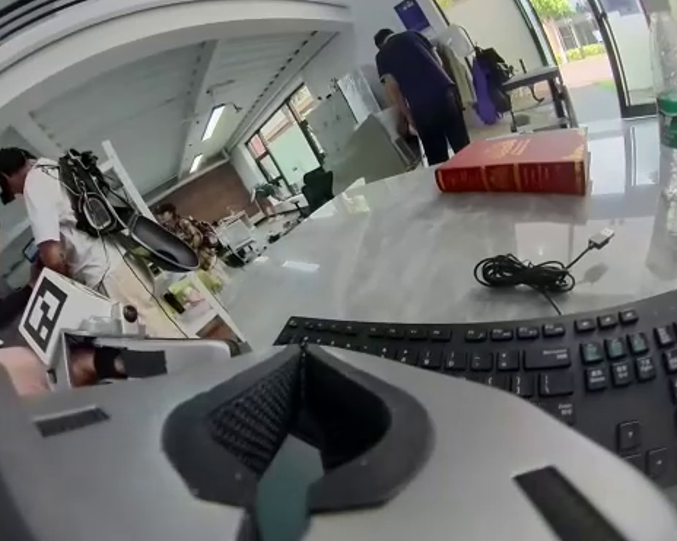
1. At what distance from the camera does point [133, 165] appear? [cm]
268.6
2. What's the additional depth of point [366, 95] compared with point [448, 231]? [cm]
210.0
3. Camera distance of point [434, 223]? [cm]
37.1
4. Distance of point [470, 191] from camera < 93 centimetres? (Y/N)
Y.
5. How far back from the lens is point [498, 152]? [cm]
34.6
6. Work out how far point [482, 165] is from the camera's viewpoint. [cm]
33.8
